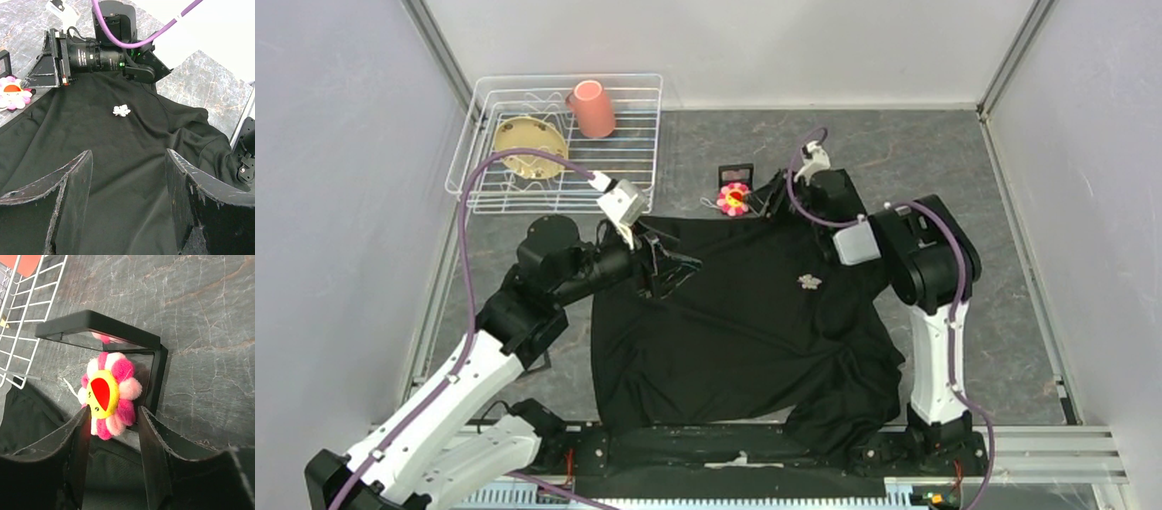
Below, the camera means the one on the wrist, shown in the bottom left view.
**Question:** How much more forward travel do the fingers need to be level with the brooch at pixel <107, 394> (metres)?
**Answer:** About 0.016m along the axis.

